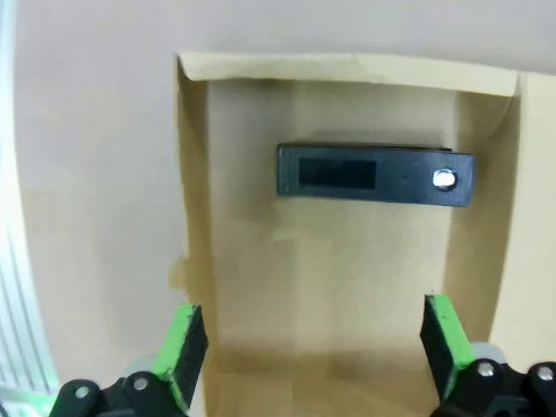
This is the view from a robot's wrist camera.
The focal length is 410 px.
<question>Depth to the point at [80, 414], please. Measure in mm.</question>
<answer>It's roughly 82 millimeters from the lens.</answer>
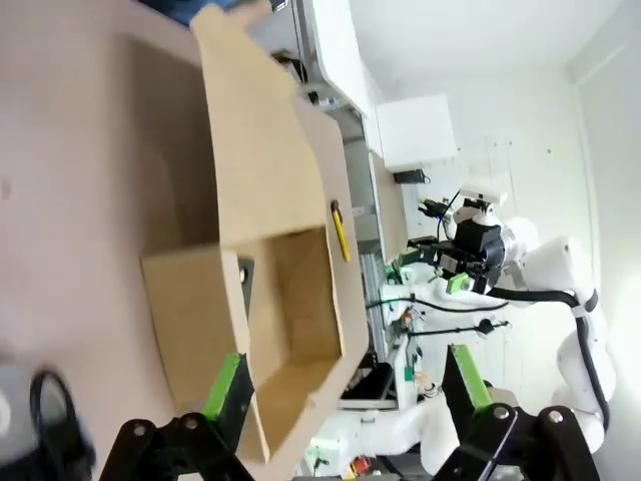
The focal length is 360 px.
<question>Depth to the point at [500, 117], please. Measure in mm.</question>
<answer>It's roughly 2724 millimeters from the lens.</answer>
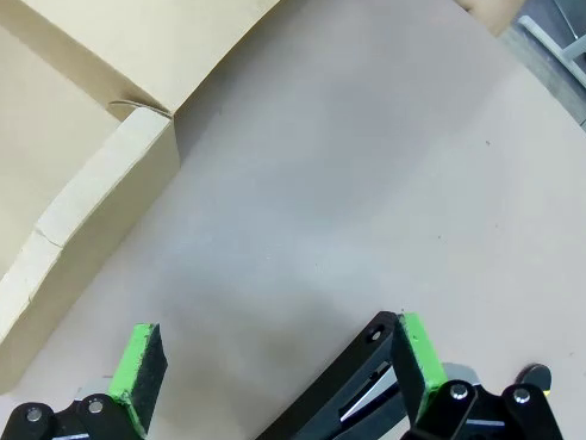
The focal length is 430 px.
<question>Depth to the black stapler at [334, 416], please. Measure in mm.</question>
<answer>It's roughly 228 millimeters from the lens.</answer>
